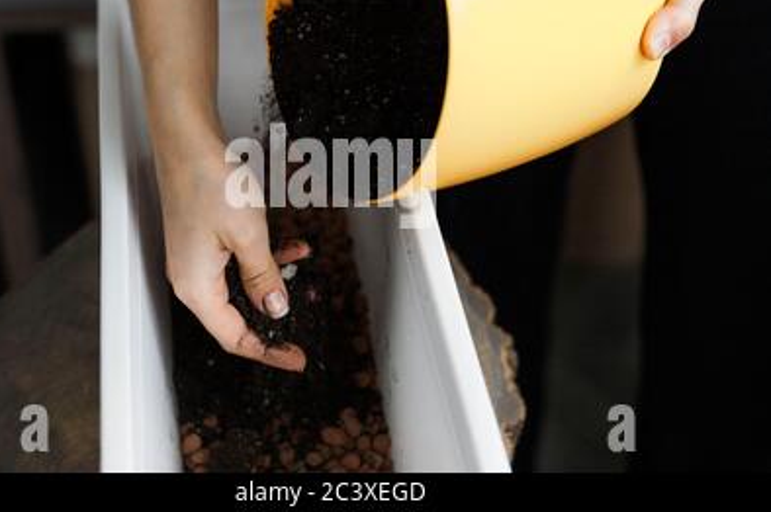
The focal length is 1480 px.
> camera to the wooden stool distance pls
Answer in inches. Round it.
40 inches.
